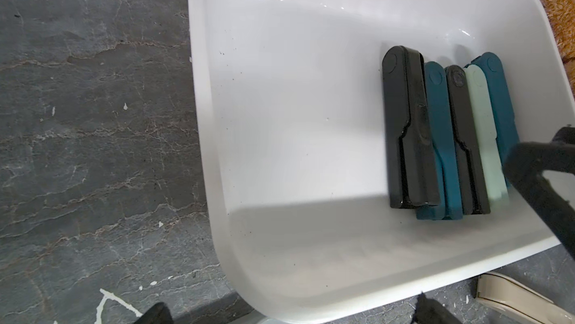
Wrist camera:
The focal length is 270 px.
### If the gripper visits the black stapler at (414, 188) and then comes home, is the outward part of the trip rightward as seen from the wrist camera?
yes

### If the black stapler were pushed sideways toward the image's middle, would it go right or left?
left

